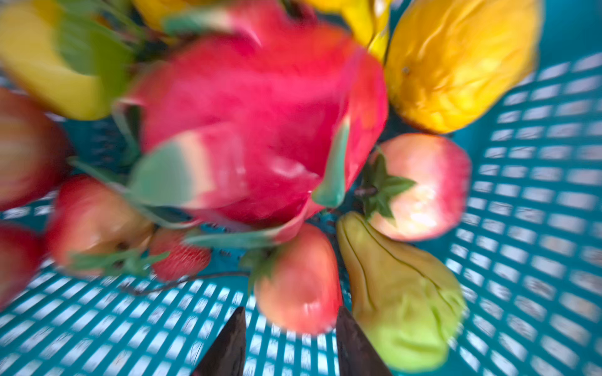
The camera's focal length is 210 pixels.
If you ran a tape measure from the lens to each object, which of the dragon fruit located at x=264, y=107 or the red strawberry located at x=189, y=259 would give the larger reading?

the red strawberry

A robot must reject the incorrect claim about distance to the camera. Which does it reject: the dragon fruit located at x=264, y=107 is nearer or the red strawberry located at x=189, y=259 is nearer?

the red strawberry is nearer

Sorting the red strawberry located at x=189, y=259 and the dragon fruit located at x=264, y=107 by pixel row counted from the top, largest first, which ends up first in the list: the red strawberry located at x=189, y=259 or the dragon fruit located at x=264, y=107?

the red strawberry

Looking at this photo's reflection in a mirror, which side of the picture is the red strawberry located at x=189, y=259 on, right or left?

right

